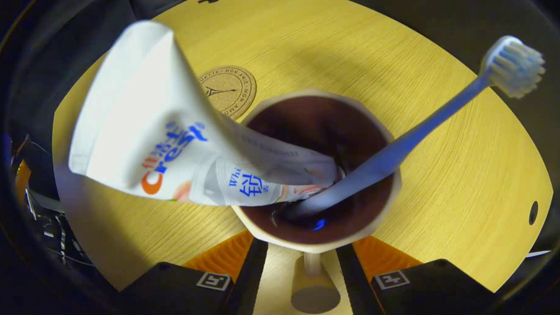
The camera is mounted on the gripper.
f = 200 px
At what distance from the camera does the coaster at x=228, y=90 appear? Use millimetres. Its depth is about 236 millimetres.
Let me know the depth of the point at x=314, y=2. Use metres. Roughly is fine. 0.28 metres, roughly.
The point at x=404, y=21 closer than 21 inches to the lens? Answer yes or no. yes
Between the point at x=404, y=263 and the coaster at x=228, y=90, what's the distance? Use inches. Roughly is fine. Approximately 10 inches.
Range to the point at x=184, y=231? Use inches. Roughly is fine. I'd say 8 inches.
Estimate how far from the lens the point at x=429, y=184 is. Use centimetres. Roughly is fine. It's roughly 18 centimetres from the lens.
